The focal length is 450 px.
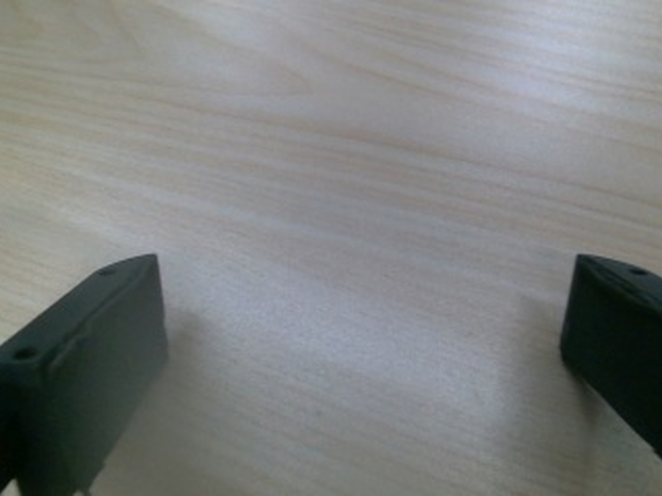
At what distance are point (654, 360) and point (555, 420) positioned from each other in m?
0.037

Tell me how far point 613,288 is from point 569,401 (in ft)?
0.127

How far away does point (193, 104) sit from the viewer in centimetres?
14.4

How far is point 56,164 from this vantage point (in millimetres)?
134

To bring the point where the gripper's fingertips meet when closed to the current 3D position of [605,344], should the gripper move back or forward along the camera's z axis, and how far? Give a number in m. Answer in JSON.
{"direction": "back", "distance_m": 0.032}

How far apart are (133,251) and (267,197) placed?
39 millimetres

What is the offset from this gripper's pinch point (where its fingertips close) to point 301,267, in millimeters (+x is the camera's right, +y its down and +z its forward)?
(-15, -1, 6)

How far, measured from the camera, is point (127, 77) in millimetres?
149

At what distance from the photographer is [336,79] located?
0.487 feet

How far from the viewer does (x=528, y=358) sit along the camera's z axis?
107 mm

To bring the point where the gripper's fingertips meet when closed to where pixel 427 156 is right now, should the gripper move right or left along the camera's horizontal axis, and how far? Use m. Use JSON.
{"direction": "right", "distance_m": 0.022}

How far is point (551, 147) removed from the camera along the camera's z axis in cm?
13.6

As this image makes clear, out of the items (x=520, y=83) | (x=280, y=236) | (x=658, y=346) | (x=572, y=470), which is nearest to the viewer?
(x=658, y=346)

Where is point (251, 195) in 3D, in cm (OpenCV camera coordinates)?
(-2.3, -1.5, 12.8)

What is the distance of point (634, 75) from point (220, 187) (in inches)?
5.50

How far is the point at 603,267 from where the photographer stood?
0.083 m

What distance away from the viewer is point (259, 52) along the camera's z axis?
15.5 cm

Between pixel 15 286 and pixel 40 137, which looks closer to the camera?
pixel 15 286

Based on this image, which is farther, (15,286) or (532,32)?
(532,32)

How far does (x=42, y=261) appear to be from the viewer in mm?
120

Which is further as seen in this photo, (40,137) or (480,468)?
(40,137)

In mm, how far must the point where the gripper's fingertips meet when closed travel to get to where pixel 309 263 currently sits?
14

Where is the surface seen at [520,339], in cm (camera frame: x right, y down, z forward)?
(4.6, 2.2, 10.9)

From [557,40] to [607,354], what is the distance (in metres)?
0.123

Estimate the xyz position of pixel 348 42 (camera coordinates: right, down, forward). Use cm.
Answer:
(0.6, -7.2, 15.7)

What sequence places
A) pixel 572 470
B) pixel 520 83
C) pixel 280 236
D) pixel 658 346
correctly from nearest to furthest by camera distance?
pixel 658 346, pixel 572 470, pixel 280 236, pixel 520 83

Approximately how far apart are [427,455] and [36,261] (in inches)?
4.37
